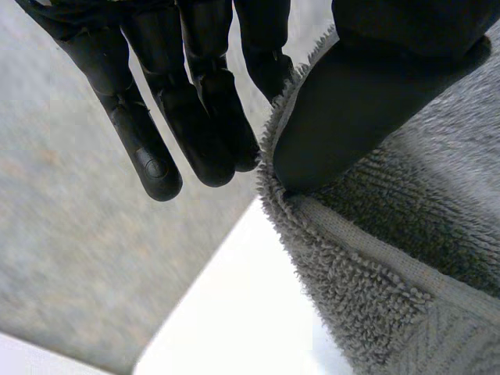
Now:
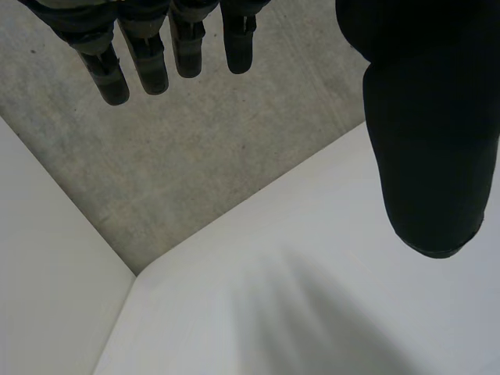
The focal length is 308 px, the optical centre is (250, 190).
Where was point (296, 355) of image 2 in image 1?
out of view
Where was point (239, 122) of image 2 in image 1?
[176, 206]
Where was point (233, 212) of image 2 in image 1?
[198, 285]
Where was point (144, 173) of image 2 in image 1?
[102, 286]
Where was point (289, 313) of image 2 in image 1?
out of view
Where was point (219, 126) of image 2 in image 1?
[158, 217]
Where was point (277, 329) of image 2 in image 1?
out of view
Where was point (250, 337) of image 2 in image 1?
out of view
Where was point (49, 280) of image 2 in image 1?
out of view
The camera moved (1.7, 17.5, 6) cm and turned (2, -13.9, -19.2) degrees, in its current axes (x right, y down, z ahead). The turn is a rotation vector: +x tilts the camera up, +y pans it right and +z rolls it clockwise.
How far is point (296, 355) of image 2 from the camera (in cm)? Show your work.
Same point in image 1: out of view, so can't triangulate
Depth ≈ 25.2 cm
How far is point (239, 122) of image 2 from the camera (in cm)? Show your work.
Same point in image 1: (176, 206)
Lens distortion: small
Without the rotation = (176, 206) rotated by (-2, 13.9, 19.2) degrees = (248, 204)
Disparity in y = 204 − 122 = 82 px
Pixels from centre = 204 − 190 = 14 px
Depth = (focal length × move down − pixels from centre × move ahead) ÷ disparity = (308 × 17.5 − 14 × 6) ÷ 82 = (5390 − 84) ÷ 82 = 5306 ÷ 82 = 64.7 cm
